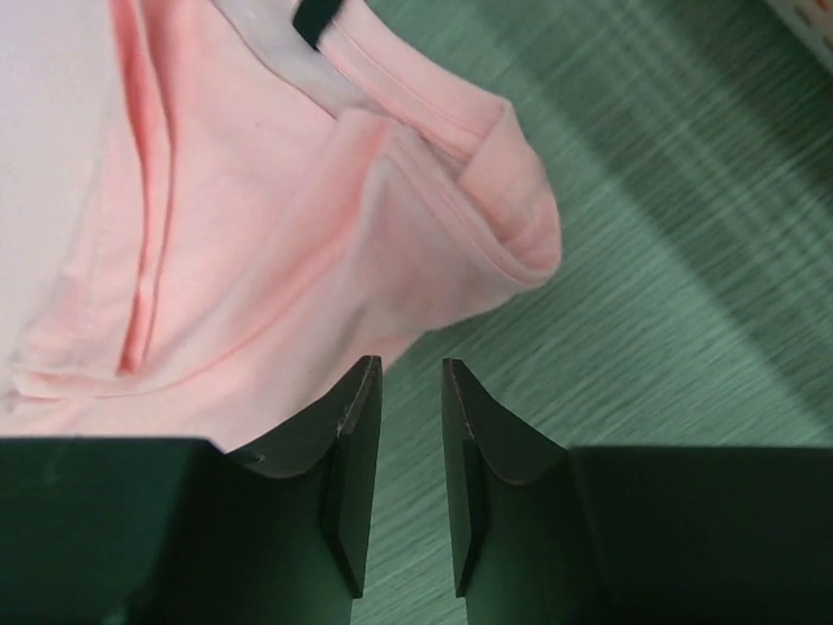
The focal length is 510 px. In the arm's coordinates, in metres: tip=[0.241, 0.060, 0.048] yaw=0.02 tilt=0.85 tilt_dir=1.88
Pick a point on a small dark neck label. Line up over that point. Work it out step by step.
Small dark neck label: pixel (316, 22)
Where the gripper would land: (439, 356)
Offset right in the picture: about -0.045 m
Offset up in the picture: about 0.119 m
Picture right, in the arm's axes = (cos(yaw), sin(yaw)) = (cos(0.02), sin(0.02)) = (1.000, 0.020)
Picture up, in the arm's axes = (-sin(yaw), cos(yaw)) = (-0.020, 1.000)
Move = offset right * picture right + offset up * picture up = -0.045 * (1.000, 0.020) + 0.119 * (-0.020, 1.000) = (-0.047, 0.118) m
New position = tip + move = (0.241, 0.060) + (-0.047, 0.118) = (0.194, 0.178) m
Distance to move = sqrt((-0.047)^2 + 0.118^2) = 0.127 m
Lined up already (within 0.02 m)? 0.127 >= 0.02, so no
